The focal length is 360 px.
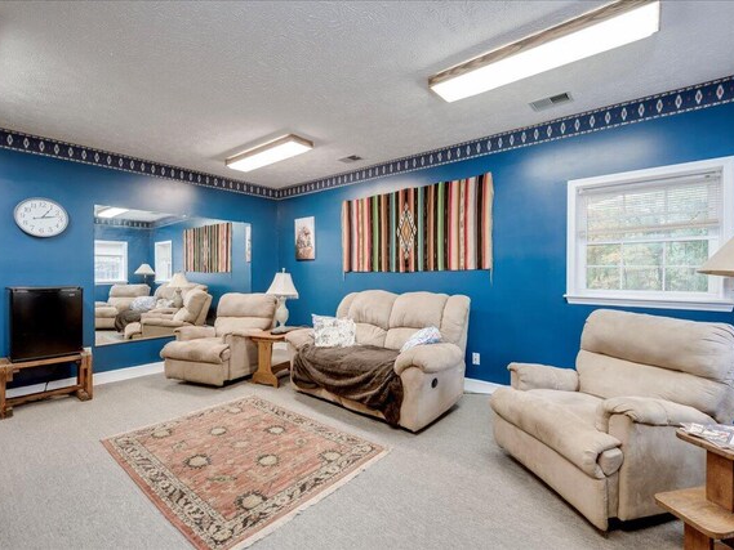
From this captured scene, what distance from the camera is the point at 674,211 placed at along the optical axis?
9.31 ft

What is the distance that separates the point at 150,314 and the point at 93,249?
1.00m

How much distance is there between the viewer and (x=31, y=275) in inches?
147

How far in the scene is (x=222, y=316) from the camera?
15.7ft

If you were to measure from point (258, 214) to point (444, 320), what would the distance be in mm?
3695

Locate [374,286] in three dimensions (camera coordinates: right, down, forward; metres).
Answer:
(0.11, 0.15, 4.77)

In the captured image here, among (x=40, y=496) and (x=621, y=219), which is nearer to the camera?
(x=40, y=496)

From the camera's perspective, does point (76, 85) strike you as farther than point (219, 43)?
Yes

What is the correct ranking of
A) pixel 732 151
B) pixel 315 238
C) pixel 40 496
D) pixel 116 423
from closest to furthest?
pixel 40 496
pixel 732 151
pixel 116 423
pixel 315 238

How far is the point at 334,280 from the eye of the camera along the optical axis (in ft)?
17.3

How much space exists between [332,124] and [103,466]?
125 inches

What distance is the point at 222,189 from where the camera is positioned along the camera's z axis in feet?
17.3

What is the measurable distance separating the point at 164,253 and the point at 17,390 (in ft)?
6.57

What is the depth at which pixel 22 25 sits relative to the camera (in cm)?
203

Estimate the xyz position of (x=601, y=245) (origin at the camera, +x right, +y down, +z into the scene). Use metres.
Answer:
(2.13, -0.27, 3.17)

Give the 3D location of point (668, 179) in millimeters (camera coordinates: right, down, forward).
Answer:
(2456, -777, 2830)

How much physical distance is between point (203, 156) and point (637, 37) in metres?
4.16

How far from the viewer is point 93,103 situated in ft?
9.69

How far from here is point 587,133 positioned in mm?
3146

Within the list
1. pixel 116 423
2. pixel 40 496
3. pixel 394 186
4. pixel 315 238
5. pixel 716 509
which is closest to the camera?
pixel 716 509

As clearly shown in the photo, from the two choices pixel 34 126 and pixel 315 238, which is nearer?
pixel 34 126

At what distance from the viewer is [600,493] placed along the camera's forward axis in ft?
5.47

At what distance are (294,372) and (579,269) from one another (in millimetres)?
2920
